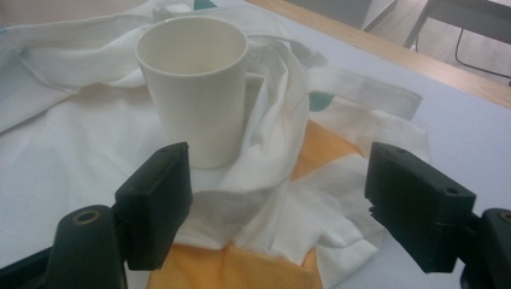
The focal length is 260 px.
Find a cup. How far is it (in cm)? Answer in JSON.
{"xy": [192, 48], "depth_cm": 20.2}
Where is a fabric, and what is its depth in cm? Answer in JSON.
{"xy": [279, 224], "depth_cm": 16.3}
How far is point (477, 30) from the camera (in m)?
1.32
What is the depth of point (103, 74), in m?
0.24
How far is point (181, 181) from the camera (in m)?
0.08
